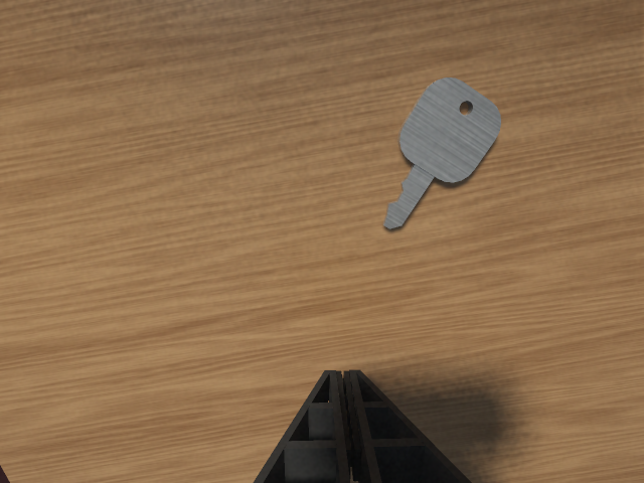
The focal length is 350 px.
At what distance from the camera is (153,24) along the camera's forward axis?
0.098 meters

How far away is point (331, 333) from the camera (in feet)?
0.417

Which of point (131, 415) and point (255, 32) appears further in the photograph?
point (131, 415)

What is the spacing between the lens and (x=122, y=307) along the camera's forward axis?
123 mm

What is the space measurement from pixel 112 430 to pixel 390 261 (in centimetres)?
12.9

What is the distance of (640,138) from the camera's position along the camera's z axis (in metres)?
0.109

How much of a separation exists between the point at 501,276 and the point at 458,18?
3.26 inches

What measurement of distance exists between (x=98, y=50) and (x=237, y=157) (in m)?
0.049

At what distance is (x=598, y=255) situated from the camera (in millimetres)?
120

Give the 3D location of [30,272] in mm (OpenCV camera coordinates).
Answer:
(-100, 11, 119)

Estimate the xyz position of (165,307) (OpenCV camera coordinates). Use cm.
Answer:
(-5.6, 2.4, 12.3)

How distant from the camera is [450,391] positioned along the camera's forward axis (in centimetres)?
13.5

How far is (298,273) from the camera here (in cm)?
12.0

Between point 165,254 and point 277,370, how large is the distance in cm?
5.9

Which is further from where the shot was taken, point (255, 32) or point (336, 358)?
point (336, 358)

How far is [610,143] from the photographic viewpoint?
0.109m

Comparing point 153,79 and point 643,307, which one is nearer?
point 153,79
